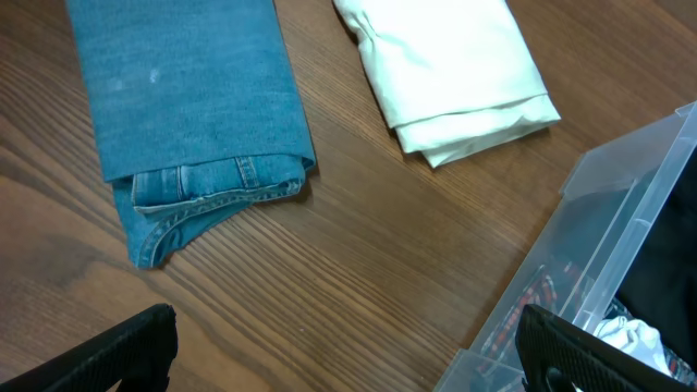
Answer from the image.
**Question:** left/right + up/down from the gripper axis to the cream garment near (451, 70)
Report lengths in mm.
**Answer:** right 100mm and up 32mm

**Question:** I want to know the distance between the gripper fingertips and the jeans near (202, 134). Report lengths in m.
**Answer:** 0.248m

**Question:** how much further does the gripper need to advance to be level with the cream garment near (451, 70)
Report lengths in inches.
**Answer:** 11.6in

